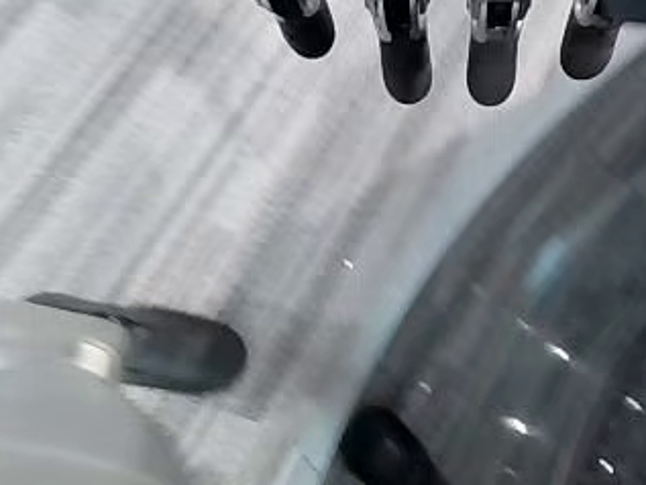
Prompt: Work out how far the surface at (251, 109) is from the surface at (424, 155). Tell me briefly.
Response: Around 176 mm, point to point.

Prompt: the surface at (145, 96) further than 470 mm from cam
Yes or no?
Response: Yes.

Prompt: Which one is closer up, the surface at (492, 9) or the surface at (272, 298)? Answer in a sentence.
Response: The closer one is the surface at (492, 9).

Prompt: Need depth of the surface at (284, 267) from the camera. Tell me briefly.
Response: About 622 mm.

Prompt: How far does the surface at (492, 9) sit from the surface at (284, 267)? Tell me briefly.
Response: Estimated: 490 mm.

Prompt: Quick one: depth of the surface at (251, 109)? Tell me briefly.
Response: 620 mm from the camera.

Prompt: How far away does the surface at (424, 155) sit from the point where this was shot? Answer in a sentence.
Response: Its depth is about 649 mm.

